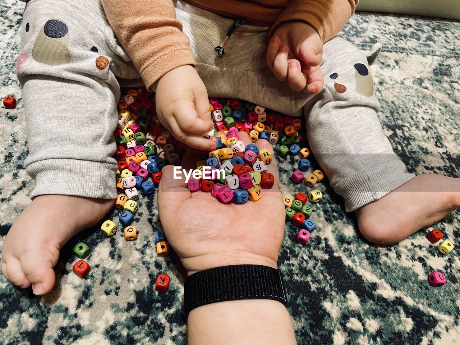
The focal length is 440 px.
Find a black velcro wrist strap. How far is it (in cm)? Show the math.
Pixel: (233, 285)
Edges: (183, 290), (282, 280)
Apparent size = √((282 - 183)² + (290 - 280)²) = 100 px
Real size ≈ 6.3 cm
Depth = focal length · real size / apparent size = 440 · 6.3 / 100 = 27.7 cm
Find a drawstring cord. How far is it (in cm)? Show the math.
Pixel: (228, 36)
Edges: (217, 54), (241, 18)
Apparent size = √((241 - 217)² + (54 - 18)²) = 43 px
Real size ≈ 3.6 cm
Depth = focal length · real size / apparent size = 440 · 3.6 / 43 = 36.8 cm
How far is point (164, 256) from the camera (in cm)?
32.0
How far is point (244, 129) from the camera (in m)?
0.390
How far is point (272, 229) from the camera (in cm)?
30.9
